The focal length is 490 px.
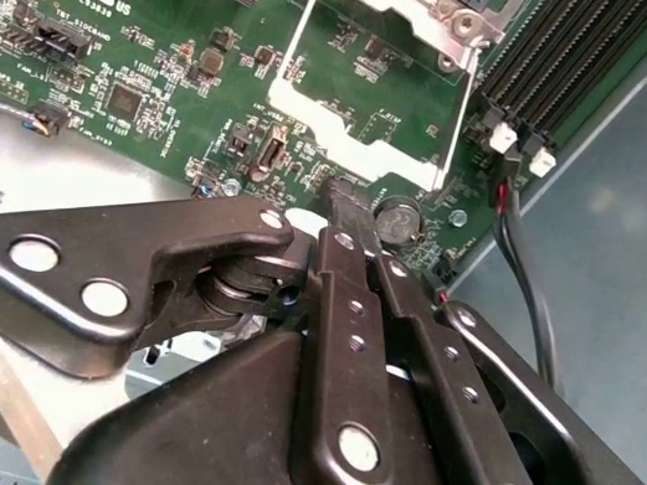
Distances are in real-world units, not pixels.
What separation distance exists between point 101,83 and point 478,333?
0.523 ft

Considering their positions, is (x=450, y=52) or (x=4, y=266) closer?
(x=4, y=266)

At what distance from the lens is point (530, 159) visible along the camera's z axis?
19.5 centimetres

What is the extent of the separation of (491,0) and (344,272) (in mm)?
123

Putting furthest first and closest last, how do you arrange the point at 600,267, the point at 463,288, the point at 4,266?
the point at 463,288 > the point at 600,267 > the point at 4,266

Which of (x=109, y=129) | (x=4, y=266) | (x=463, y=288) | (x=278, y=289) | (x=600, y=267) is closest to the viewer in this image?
(x=4, y=266)

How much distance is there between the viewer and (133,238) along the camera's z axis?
0.08m

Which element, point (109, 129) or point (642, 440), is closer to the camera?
point (642, 440)

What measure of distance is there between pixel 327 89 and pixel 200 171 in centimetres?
6.2

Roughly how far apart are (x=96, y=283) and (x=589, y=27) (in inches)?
7.38

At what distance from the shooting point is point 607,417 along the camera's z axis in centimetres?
14.3

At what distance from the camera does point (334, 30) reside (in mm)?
177

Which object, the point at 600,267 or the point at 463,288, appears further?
the point at 463,288

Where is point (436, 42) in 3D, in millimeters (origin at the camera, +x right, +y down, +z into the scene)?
(38, -68, 170)

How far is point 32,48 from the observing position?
174mm

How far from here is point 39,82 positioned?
18.0 cm

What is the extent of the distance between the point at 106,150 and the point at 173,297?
0.14m

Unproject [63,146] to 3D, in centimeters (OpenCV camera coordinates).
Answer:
(-11.4, -4.2, 20.9)

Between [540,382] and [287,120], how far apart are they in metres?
0.13

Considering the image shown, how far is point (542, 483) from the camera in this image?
98mm

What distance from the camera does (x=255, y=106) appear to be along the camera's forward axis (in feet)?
0.62

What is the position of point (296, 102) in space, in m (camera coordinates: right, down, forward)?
(-0.008, -0.040, 0.142)

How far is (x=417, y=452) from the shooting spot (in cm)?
7.7
